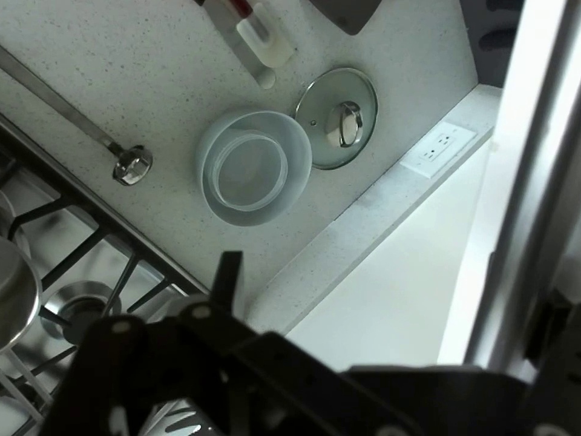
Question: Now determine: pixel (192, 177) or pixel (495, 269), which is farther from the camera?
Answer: pixel (192, 177)

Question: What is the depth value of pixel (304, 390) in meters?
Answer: 0.08

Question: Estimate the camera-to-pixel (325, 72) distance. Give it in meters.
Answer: 0.70

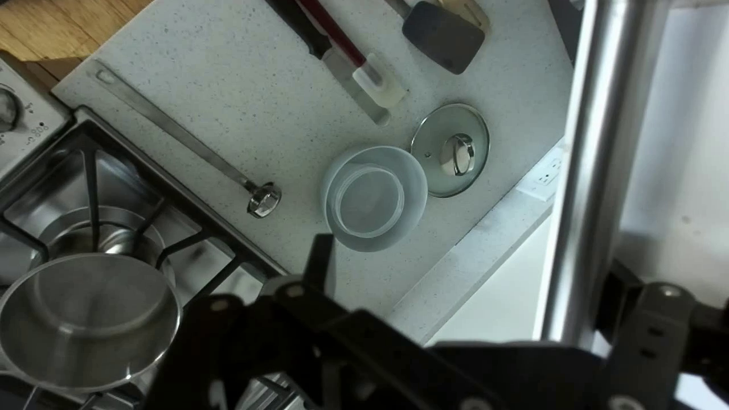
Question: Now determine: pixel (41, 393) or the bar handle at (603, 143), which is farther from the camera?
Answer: pixel (41, 393)

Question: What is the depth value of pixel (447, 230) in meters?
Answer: 0.83

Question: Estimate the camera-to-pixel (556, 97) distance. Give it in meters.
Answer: 0.84

